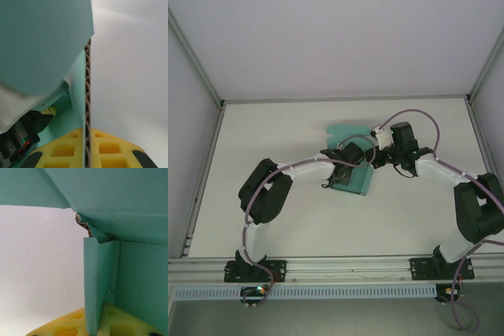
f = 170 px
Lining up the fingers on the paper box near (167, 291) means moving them 3.9 centimeters right and 1.6 centimeters up.
